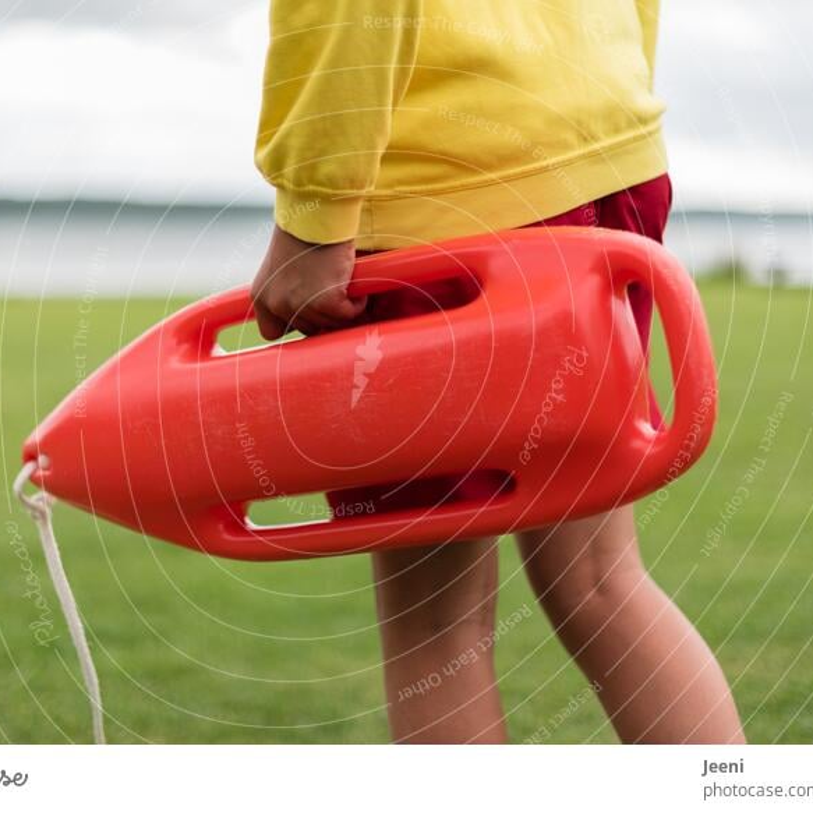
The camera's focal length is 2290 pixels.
**Question:** I'm curious how long the red rescue buoy at (x=398, y=400) is. No need to be exact. Reply in plain English.
**Answer:** That's around 0.7 meters.

**Question:** I'm about to grab the red rescue buoy at (x=398, y=400). How wide is it? No need to be exact. Reply in plain English.
**Answer:** 0.3 meters, roughly.

**Question:** Checking: how far is the red rescue buoy at (x=398, y=400) from my camera right now? No need to be exact. Reply in plain English.
**Answer:** About 2.2 meters.

